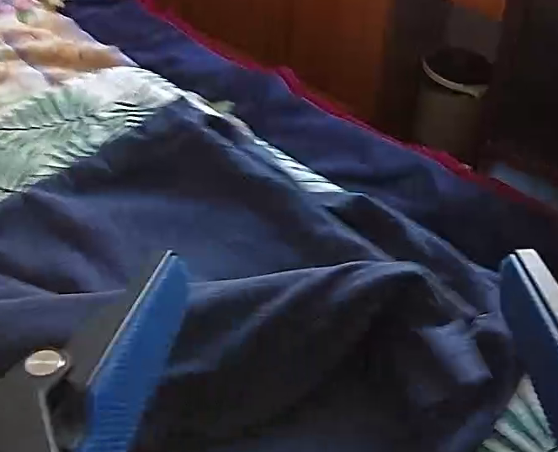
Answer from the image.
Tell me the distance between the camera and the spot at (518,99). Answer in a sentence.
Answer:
I'd estimate 696 mm.
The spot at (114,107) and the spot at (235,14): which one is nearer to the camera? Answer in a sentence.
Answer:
The spot at (114,107) is closer.
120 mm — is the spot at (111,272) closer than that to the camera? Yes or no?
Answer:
No.
